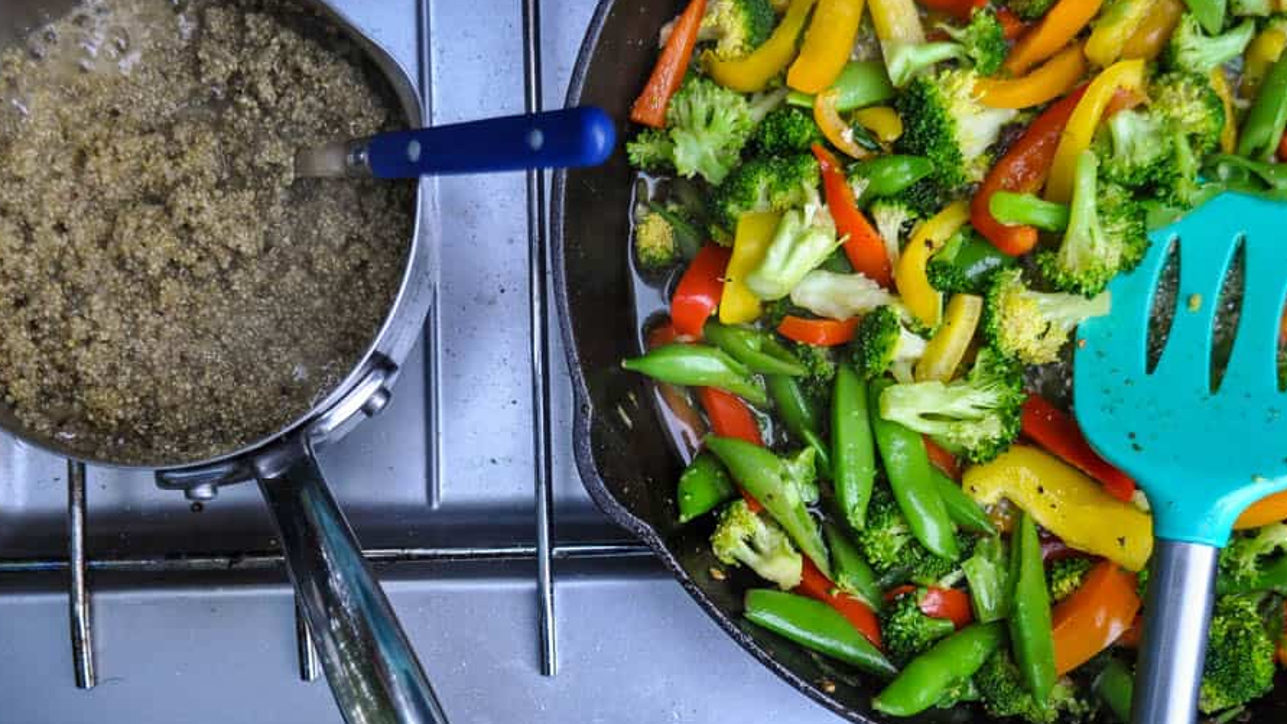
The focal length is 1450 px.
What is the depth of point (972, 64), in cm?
44.5
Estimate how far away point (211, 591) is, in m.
0.481
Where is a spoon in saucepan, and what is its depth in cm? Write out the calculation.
Position in the image: (470, 146)
Opposite edges: (296, 164), (613, 132)
Size in pixels = sqrt((613 - 296)**2 + (164 - 132)**2) = 319 px
Physical size ~ 8.2 cm
Depth = focal length * physical size / size in pixels = 1450 * 8.2 / 319 = 37.3 cm
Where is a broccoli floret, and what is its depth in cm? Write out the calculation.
Position in the image: (1095, 234)
Opposite edges: (1081, 294), (1095, 153)
Size in pixels = sqrt((1095 - 1081)**2 + (294 - 153)**2) = 142 px
Physical size ~ 4.2 cm
Depth = focal length * physical size / size in pixels = 1450 * 4.2 / 142 = 42.9 cm
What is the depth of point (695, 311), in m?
0.459
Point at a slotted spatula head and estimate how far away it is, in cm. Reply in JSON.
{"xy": [1247, 401], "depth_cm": 42.9}
